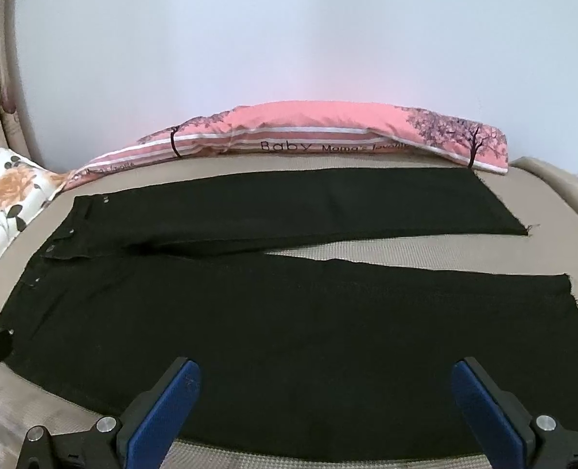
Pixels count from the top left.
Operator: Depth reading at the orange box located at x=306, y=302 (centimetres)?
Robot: I can't answer that: there isn't an orange box in the photo.
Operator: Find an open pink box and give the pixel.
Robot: I don't see any open pink box in this image.
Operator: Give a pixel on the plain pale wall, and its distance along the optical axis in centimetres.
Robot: x=327, y=31, 54.3 cm
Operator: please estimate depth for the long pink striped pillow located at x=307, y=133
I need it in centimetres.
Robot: Roughly 50.0 cm
